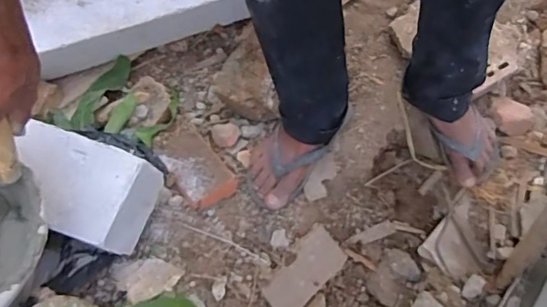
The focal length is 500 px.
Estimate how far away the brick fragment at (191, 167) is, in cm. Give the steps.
Opposite edges: (167, 133), (220, 200)
Actual size: about 14.5 cm
Size in pixels = sqrt((220 - 167)^2 + (200 - 133)^2) = 85 px
Distance from the camera = focal length * actual size / size in pixels = 500 * 14.5 / 85 = 85.3 cm
